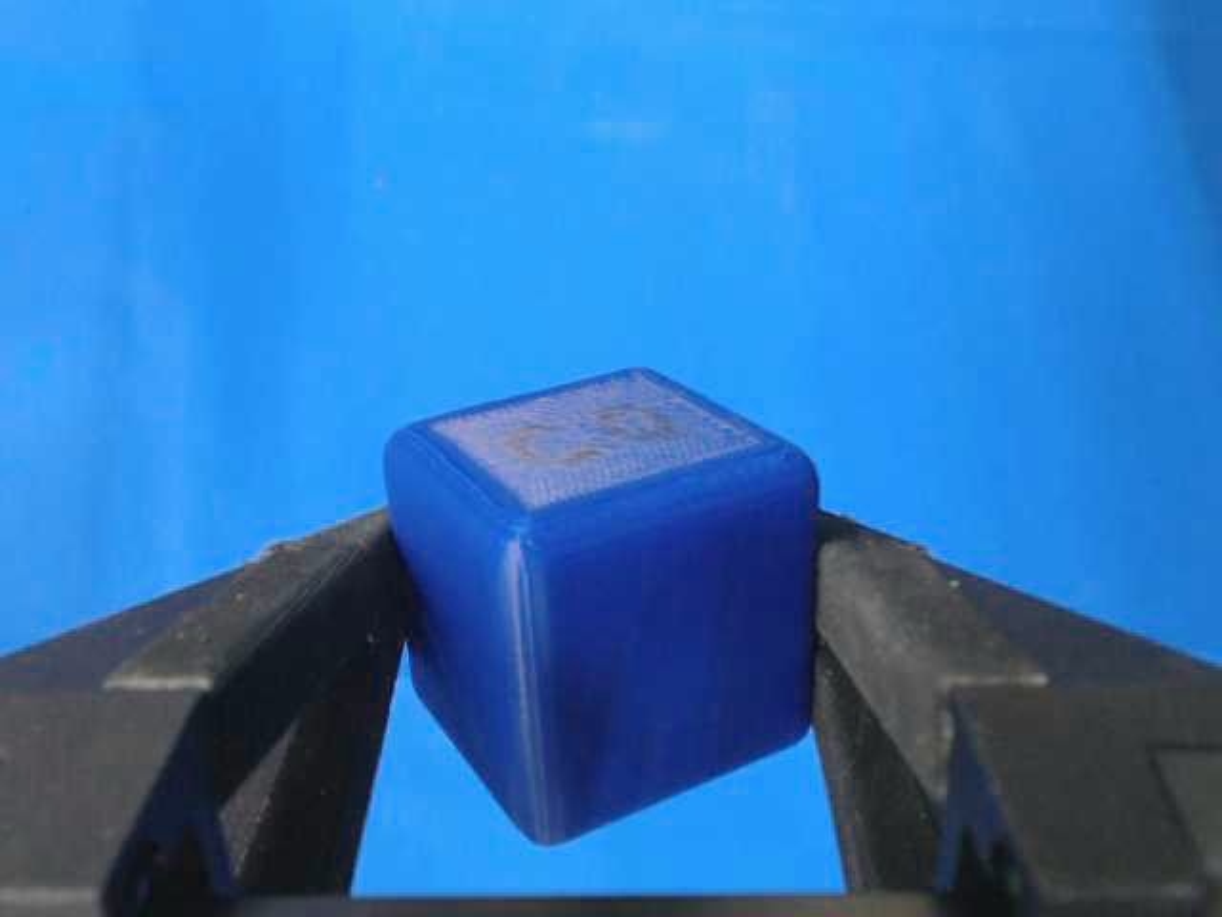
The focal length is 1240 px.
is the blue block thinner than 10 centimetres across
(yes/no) yes
